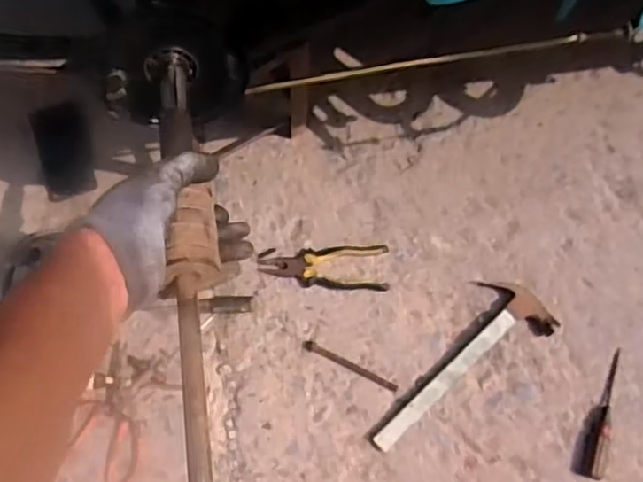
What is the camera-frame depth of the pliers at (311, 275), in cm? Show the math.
Edge pixels: (258, 254), (387, 252)
True size across the view ≈ 20.4 cm
Apparent size = sqrt((387 - 258)^2 + (254 - 252)^2) = 129 px
Focal length ≈ 650 px
Distance = focal length * true size / apparent size = 650 * 20.4 / 129 = 102.8 cm
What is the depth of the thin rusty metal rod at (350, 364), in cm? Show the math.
Edge pixels: (303, 342), (398, 389)
True size across the view ≈ 15.9 cm
Apparent size = sqrt((398 - 303)^2 + (389 - 342)^2) = 106 px
Distance = focal length * true size / apparent size = 650 * 15.9 / 106 = 97.5 cm
